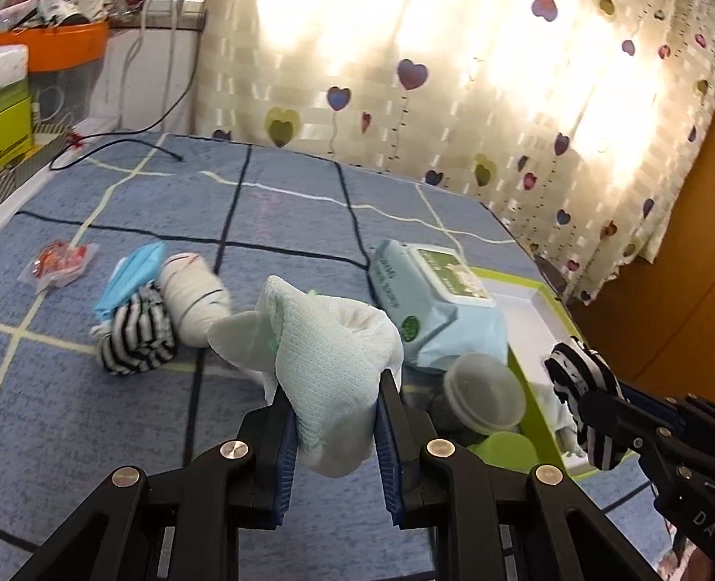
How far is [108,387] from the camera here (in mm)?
206

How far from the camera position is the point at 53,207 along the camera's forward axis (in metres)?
0.305

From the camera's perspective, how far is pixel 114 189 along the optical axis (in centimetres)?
36.9

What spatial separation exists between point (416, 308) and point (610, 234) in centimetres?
93.5

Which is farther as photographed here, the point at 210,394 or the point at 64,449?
the point at 210,394

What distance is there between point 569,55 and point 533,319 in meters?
0.610

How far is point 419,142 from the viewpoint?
2.383ft

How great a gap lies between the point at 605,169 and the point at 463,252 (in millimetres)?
663

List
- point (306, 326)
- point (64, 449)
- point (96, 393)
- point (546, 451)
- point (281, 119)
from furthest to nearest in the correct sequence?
point (281, 119), point (546, 451), point (96, 393), point (64, 449), point (306, 326)

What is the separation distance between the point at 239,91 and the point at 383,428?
644 mm

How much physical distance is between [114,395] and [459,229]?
1.842 feet

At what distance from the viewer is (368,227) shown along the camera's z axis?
1.617ft

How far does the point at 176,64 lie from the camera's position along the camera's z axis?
1.796ft

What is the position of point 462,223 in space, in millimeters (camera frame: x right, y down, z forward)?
(190, -120, 627)

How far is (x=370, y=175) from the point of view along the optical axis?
0.642 metres

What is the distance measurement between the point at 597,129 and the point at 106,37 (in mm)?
1186

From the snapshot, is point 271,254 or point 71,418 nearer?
point 71,418

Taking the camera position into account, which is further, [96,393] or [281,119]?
[281,119]

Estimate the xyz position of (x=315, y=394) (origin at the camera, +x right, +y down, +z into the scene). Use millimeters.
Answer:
(-12, 30, 100)

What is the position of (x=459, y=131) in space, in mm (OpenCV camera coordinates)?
(225, -340, 703)

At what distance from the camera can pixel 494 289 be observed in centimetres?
46.8

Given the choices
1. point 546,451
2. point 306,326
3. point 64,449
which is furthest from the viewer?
point 546,451

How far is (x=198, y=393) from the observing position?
23.4 centimetres
